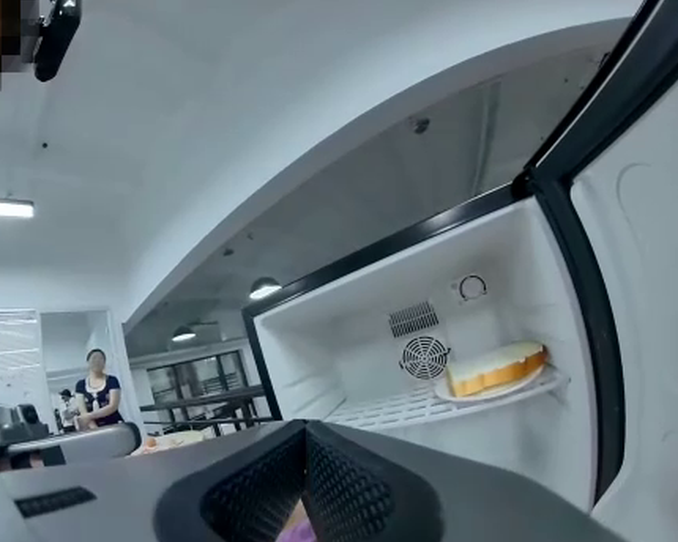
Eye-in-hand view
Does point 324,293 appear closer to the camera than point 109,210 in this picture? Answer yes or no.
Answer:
Yes.
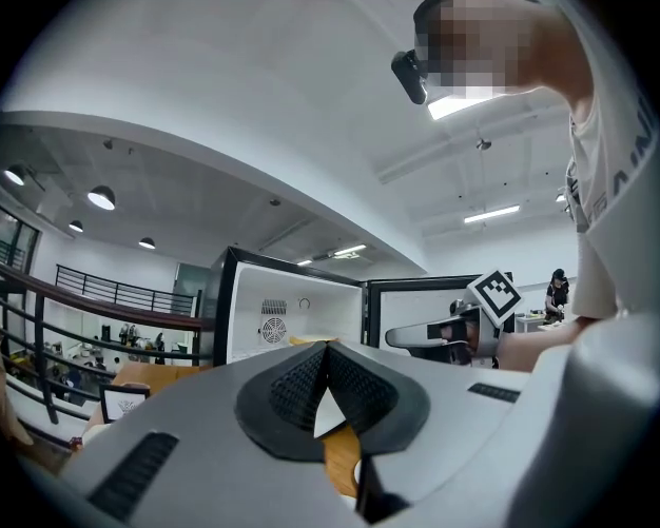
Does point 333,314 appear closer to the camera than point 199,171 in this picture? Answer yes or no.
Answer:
Yes.
